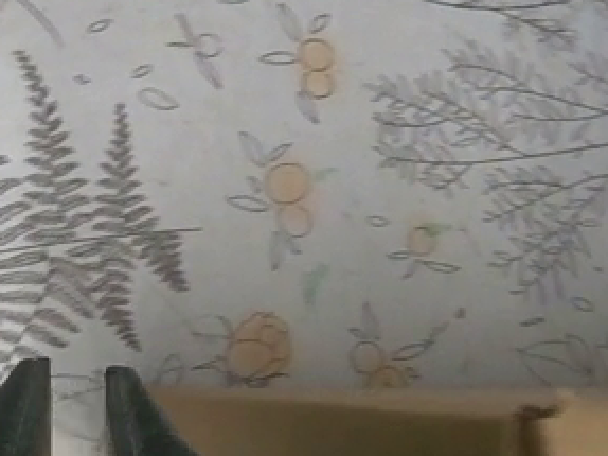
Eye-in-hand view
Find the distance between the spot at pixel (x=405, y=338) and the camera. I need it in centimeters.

approximately 26 centimeters

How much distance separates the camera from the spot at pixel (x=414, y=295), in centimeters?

approximately 26 centimeters

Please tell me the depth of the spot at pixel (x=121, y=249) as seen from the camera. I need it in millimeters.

approximately 222 millimeters

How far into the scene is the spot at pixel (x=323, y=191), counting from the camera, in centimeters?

approximately 25 centimeters

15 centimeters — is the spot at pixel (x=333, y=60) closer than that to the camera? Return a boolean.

false

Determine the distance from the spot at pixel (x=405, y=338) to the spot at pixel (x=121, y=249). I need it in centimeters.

approximately 8 centimeters

